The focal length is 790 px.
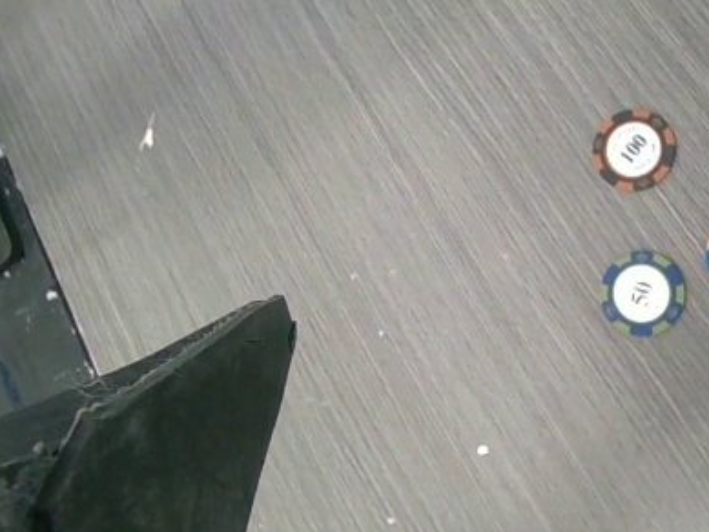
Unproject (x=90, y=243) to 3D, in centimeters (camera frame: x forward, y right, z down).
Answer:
(52.6, -15.7, -1.5)

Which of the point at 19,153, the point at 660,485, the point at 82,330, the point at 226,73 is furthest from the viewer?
the point at 19,153

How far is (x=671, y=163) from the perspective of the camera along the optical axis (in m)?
0.352

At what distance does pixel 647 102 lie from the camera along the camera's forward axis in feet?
1.180

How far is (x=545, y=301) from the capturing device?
37.8cm

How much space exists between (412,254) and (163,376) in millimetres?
310

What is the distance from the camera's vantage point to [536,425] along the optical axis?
0.377 meters

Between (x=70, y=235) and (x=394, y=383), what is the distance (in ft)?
0.788

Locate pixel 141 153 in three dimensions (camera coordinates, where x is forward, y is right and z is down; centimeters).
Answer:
(51.2, -12.5, -6.8)

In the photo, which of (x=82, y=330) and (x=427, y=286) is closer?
(x=427, y=286)

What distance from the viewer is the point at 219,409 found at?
127mm

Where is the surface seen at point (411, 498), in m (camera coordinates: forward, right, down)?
(0.407, 0.030, 0.118)

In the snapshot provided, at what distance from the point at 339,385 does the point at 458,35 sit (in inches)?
7.72

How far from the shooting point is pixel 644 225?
35.6cm

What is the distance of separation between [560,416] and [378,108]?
0.624 ft

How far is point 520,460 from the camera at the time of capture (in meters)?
0.379

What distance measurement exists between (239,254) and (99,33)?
0.183 m

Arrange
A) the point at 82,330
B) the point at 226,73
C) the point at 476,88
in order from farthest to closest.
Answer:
the point at 82,330 → the point at 226,73 → the point at 476,88

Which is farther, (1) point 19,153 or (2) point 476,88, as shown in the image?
(1) point 19,153

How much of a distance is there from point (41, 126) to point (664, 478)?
0.440 m

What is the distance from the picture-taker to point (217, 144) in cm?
48.4

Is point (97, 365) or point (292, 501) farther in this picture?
point (97, 365)

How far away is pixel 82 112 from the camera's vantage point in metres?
0.539
